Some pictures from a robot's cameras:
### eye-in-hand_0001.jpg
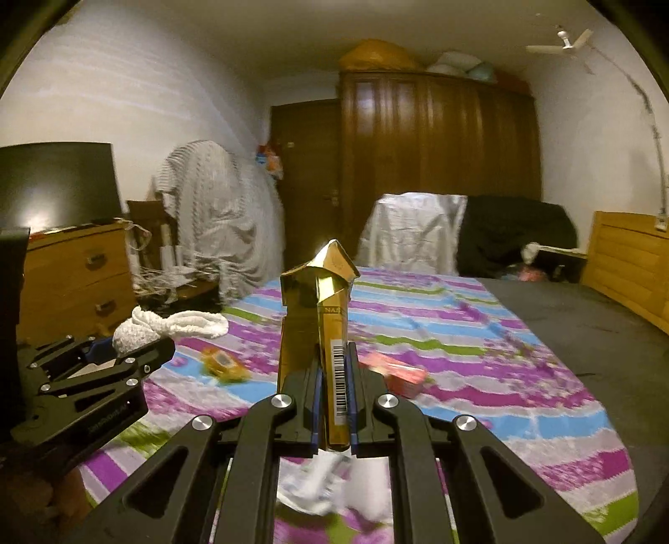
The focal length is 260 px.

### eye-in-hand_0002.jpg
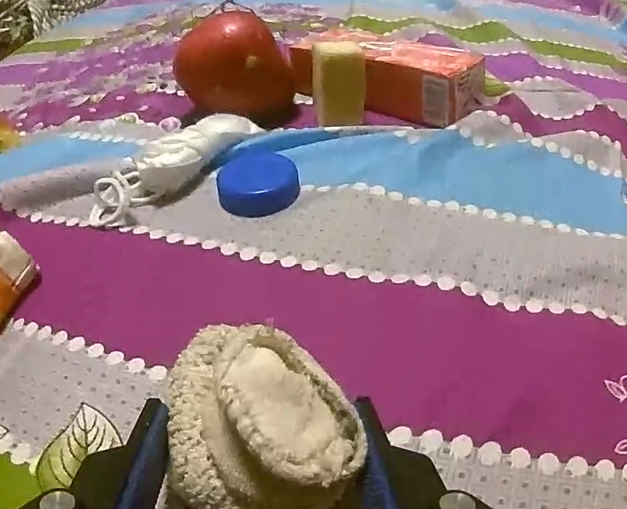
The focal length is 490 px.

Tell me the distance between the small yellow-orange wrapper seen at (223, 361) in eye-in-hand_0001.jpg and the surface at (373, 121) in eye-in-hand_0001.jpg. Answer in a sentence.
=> It's about 221.3 cm.
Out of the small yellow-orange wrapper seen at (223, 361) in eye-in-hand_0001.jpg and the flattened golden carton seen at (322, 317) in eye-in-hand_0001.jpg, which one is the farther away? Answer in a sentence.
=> The small yellow-orange wrapper is the more distant one.
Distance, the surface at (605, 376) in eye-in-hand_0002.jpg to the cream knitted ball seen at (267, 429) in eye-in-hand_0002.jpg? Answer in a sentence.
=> It's about 11.3 cm.
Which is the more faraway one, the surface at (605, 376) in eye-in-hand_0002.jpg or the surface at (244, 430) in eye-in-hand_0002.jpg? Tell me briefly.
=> the surface at (605, 376) in eye-in-hand_0002.jpg
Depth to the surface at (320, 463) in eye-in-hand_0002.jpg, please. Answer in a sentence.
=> I'd estimate 9.4 cm.
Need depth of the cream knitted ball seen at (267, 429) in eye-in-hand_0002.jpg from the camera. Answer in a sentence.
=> Its depth is about 9.4 cm.
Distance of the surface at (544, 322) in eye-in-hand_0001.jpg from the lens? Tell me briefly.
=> 68.5 cm from the camera.
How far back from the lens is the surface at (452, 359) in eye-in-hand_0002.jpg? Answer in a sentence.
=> It's roughly 14.6 cm from the lens.
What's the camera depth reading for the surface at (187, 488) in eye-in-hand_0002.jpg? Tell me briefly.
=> Roughly 9.9 cm.
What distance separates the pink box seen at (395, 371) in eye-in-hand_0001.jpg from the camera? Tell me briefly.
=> Maybe 43.8 cm.
